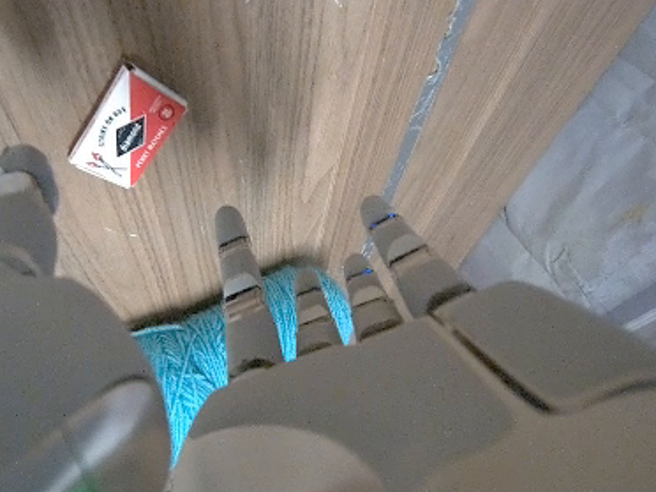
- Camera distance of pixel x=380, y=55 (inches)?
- about 10.5 in
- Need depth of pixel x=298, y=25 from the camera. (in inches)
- about 8.4 in
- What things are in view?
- A red and white matchbox, turquoise yarn, a robot hand and a wood-grain surface are in view.
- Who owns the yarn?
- The photo doesn't show who owns the yarn.
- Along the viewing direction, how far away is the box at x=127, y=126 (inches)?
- about 7.1 in
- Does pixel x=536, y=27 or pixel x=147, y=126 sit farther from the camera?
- pixel x=536, y=27
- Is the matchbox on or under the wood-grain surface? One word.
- On
